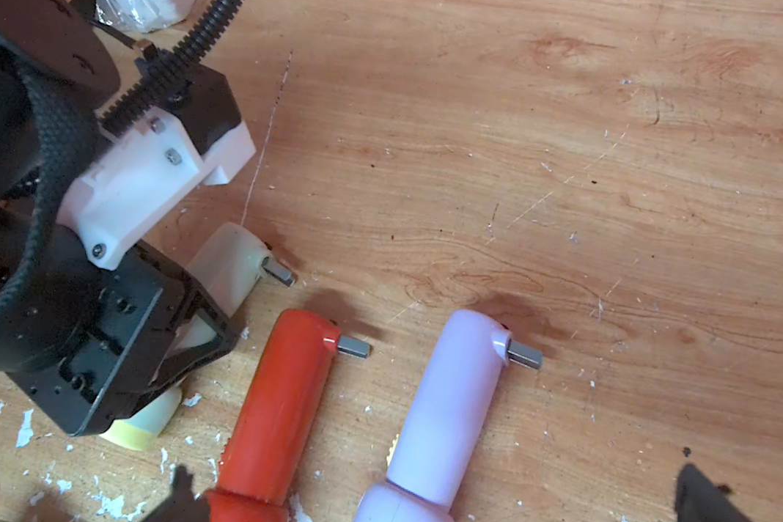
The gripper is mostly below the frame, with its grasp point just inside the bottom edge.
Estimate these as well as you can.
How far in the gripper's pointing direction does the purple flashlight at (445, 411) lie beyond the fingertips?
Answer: 11.6cm
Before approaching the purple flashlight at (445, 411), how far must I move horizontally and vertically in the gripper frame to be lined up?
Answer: right by 0.1cm, down by 9.2cm
